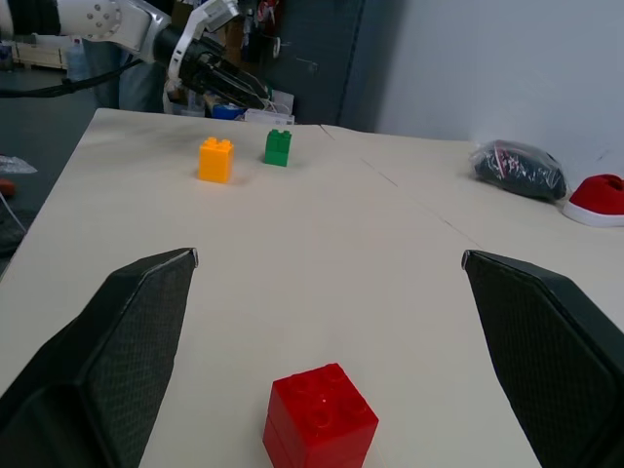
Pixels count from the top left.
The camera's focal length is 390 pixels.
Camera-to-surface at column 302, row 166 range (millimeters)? 522 millimetres
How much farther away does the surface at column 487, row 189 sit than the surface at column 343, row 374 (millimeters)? 436 millimetres
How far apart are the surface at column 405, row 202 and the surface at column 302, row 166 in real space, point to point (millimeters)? 145 millimetres
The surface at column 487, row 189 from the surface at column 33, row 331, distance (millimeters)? 590 millimetres
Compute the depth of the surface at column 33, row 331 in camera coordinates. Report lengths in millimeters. 198 millimetres
